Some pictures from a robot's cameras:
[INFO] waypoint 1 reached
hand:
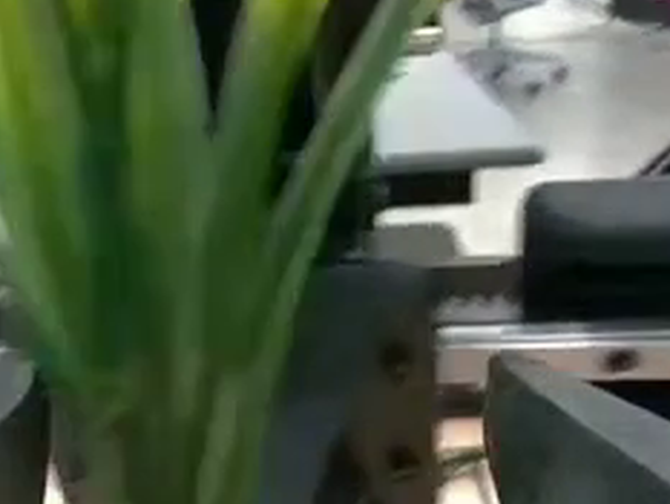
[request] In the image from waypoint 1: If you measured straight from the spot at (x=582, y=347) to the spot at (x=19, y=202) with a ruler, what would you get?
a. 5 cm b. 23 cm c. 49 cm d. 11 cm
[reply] d. 11 cm
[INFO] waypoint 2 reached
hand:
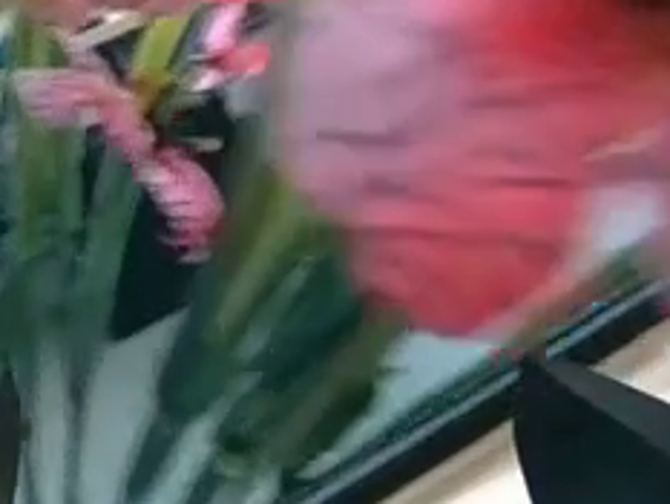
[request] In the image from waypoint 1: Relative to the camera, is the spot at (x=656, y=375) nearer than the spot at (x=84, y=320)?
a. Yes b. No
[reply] b. No
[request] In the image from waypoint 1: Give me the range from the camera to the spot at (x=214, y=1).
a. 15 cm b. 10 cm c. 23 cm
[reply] a. 15 cm
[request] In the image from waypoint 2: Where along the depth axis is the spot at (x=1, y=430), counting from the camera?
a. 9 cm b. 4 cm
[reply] a. 9 cm
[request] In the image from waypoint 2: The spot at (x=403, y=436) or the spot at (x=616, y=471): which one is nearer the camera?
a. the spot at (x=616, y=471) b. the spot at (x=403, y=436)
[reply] a. the spot at (x=616, y=471)
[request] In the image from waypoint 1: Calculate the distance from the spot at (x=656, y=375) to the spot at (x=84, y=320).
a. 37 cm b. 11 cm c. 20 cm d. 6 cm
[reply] b. 11 cm
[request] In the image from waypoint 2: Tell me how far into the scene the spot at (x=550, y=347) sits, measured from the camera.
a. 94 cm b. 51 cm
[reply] b. 51 cm
